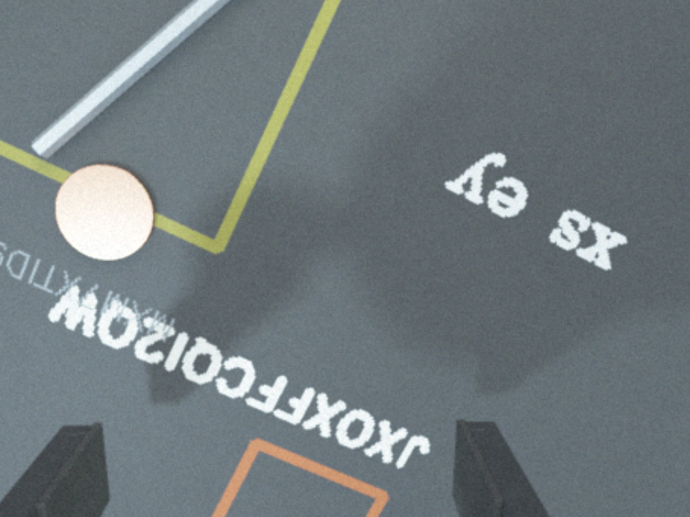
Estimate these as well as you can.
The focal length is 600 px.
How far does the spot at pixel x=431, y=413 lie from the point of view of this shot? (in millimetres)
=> 152 mm
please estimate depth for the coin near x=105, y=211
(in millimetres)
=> 132 mm
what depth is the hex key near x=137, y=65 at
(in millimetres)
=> 124 mm
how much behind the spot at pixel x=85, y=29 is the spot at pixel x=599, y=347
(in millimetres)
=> 25 mm
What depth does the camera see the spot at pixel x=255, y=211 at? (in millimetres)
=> 137 mm
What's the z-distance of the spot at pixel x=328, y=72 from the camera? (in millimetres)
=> 131 mm
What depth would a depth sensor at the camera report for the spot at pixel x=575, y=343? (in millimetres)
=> 150 mm
